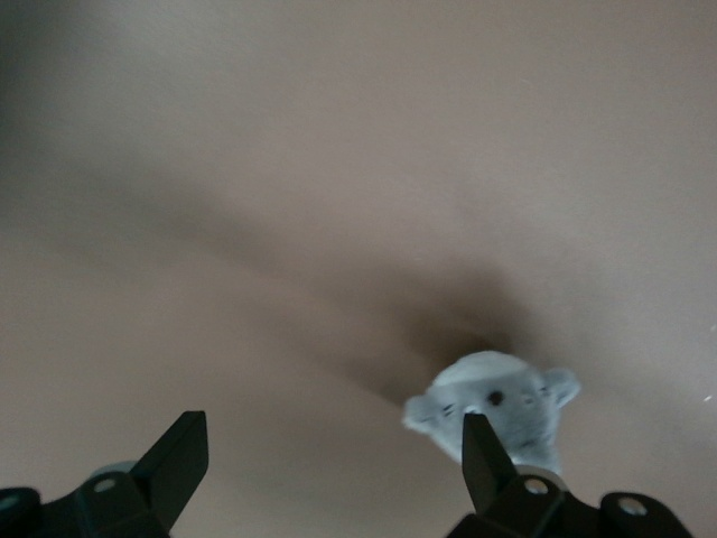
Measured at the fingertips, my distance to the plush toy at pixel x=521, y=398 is 18.5 centimeters.
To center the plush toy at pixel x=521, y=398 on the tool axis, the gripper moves 12.1 centimeters to the right and 3.7 centimeters down.
